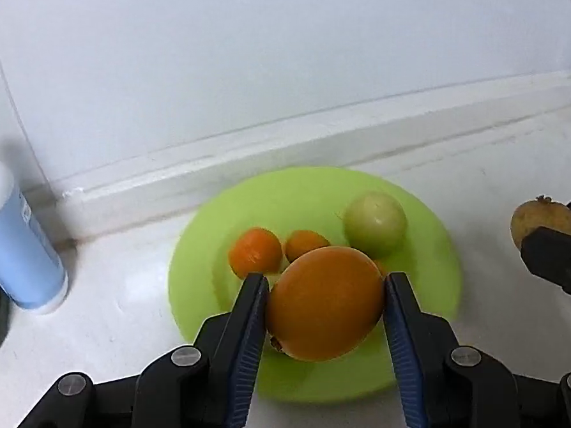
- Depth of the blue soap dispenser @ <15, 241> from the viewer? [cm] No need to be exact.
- ~21 centimeters
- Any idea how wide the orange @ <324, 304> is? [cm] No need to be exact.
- ~4 centimeters
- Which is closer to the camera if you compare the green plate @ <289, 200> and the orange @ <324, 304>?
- the orange
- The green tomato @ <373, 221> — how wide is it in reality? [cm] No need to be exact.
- ~5 centimeters
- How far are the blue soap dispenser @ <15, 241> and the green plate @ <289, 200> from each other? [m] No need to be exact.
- ~0.23 meters
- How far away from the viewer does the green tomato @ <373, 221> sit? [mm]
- ~286 millimeters
